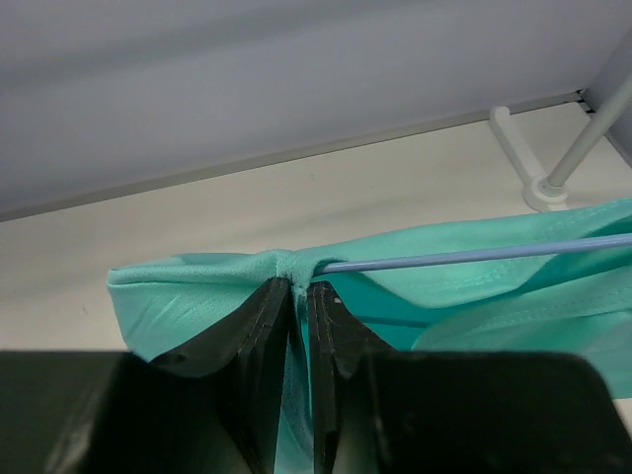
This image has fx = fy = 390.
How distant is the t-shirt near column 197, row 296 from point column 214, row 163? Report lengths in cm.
57.4cm

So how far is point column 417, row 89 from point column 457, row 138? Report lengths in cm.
11.8cm

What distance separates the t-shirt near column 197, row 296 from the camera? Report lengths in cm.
16.1cm

